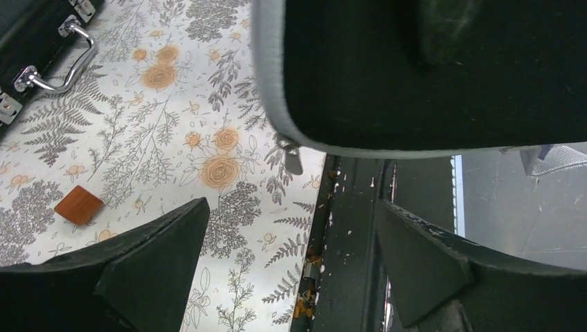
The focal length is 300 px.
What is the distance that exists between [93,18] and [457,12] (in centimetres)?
54.5

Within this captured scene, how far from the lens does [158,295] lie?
0.095 metres

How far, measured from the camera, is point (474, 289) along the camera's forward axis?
68mm

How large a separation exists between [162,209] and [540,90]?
0.305 m

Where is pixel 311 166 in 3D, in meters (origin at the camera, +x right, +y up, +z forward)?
(0.017, 0.003, 0.321)

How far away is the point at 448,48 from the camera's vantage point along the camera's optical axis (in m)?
0.077

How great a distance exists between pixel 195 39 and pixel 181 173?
21.6 cm

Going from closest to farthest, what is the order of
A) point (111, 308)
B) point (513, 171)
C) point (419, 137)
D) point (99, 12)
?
1. point (111, 308)
2. point (419, 137)
3. point (513, 171)
4. point (99, 12)

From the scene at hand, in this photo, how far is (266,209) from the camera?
0.300m

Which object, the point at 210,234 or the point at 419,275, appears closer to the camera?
the point at 419,275

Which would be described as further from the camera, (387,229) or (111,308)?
(387,229)

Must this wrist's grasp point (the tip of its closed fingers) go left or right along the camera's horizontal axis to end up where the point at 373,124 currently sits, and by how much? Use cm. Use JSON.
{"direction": "right", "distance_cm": 2.4}

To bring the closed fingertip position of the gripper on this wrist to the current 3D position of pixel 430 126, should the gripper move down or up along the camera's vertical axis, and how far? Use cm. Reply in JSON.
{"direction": "up", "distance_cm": 3.2}

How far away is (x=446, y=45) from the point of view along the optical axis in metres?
0.076

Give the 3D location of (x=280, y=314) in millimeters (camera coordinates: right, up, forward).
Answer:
(-12, -125, 255)

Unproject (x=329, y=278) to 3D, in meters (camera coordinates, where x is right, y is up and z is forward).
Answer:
(0.031, -0.098, 0.267)

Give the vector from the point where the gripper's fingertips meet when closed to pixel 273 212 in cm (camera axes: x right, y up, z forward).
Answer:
(-2.0, -2.5, 14.9)

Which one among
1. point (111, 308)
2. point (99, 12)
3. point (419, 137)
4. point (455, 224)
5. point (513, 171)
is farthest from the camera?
point (99, 12)

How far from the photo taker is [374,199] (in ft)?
0.986

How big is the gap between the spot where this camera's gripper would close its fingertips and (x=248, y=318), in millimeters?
156

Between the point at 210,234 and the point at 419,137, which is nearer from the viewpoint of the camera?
the point at 419,137

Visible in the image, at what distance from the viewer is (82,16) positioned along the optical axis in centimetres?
41.7

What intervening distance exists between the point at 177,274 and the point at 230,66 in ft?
1.106

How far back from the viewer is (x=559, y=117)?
0.378 ft

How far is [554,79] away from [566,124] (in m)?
0.025

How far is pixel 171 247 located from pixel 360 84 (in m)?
0.083

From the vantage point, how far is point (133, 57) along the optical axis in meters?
0.407
